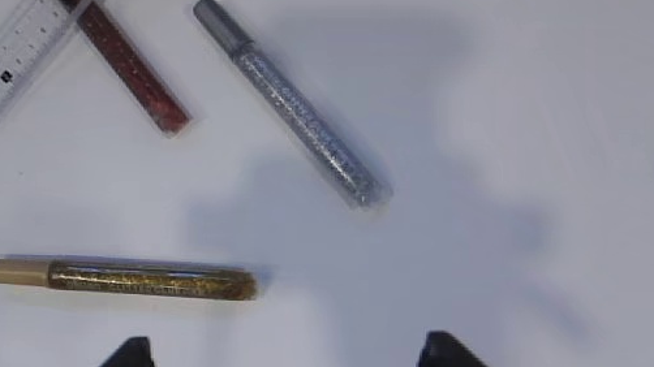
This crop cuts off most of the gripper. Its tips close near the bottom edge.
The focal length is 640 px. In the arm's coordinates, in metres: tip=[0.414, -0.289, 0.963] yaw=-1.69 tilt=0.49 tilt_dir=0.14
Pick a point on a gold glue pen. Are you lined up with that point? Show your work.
Gold glue pen: at (145, 279)
Going straight down, the gripper lands at: (326, 291)
Error right in the image ≈ -0.083 m
Error up in the image ≈ 0.006 m
Image right, in the arm's axes = (cos(yaw), sin(yaw)) = (cos(-1.69), sin(-1.69)) = (-0.119, -0.993)
Image up, in the arm's axes = (-sin(yaw), cos(yaw)) = (0.993, -0.119)
Move = error right · image right + error up · image up = -0.083 · (-0.119, -0.993) + 0.006 · (0.993, -0.119) = (0.016, 0.082) m
New position = tip + move = (0.414, -0.289) + (0.016, 0.082) = (0.430, -0.207) m
Distance to move = √(0.016² + 0.082²) = 0.084 m
Lined up (within 0.02 m)? 0.084 ≥ 0.02, so no
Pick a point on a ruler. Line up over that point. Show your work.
Ruler: at (3, 70)
Going straight down, the gripper lands at: (326, 291)
Error right in the image ≈ -0.161 m
Error up in the image ≈ 0.110 m
Image right, in the arm's axes = (cos(yaw), sin(yaw)) = (cos(-1.69), sin(-1.69)) = (-0.119, -0.993)
Image up, in the arm's axes = (-sin(yaw), cos(yaw)) = (0.993, -0.119)
Move = error right · image right + error up · image up = -0.161 · (-0.119, -0.993) + 0.110 · (0.993, -0.119) = (0.128, 0.147) m
New position = tip + move = (0.414, -0.289) + (0.128, 0.147) = (0.542, -0.142) m
Distance to move = √(0.128² + 0.147²) = 0.195 m
Lined up before the move (within 0.02 m)? 0.195 ≥ 0.02, so no
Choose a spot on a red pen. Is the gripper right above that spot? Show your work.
Red pen: at (104, 34)
Going straight down, the gripper lands at: (326, 291)
Error right in the image ≈ -0.107 m
Error up in the image ≈ 0.125 m
Image right, in the arm's axes = (cos(yaw), sin(yaw)) = (cos(-1.69), sin(-1.69)) = (-0.119, -0.993)
Image up, in the arm's axes = (-sin(yaw), cos(yaw)) = (0.993, -0.119)
Move = error right · image right + error up · image up = -0.107 · (-0.119, -0.993) + 0.125 · (0.993, -0.119) = (0.137, 0.091) m
New position = tip + move = (0.414, -0.289) + (0.137, 0.091) = (0.551, -0.198) m
Distance to move = √(0.137² + 0.091²) = 0.164 m
Lined up (within 0.02 m)? 0.164 ≥ 0.02, so no
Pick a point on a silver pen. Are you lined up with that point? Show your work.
Silver pen: at (361, 190)
Going straight down, the gripper lands at: (326, 291)
Error right in the image ≈ 0.018 m
Error up in the image ≈ 0.046 m
Image right, in the arm's axes = (cos(yaw), sin(yaw)) = (cos(-1.69), sin(-1.69)) = (-0.119, -0.993)
Image up, in the arm's axes = (-sin(yaw), cos(yaw)) = (0.993, -0.119)
Move = error right · image right + error up · image up = 0.018 · (-0.119, -0.993) + 0.046 · (0.993, -0.119) = (0.044, -0.023) m
New position = tip + move = (0.414, -0.289) + (0.044, -0.023) = (0.458, -0.312) m
Distance to move = √(0.044² + (-0.023)²) = 0.050 m
Lined up (within 0.02 m)? 0.050 ≥ 0.02, so no
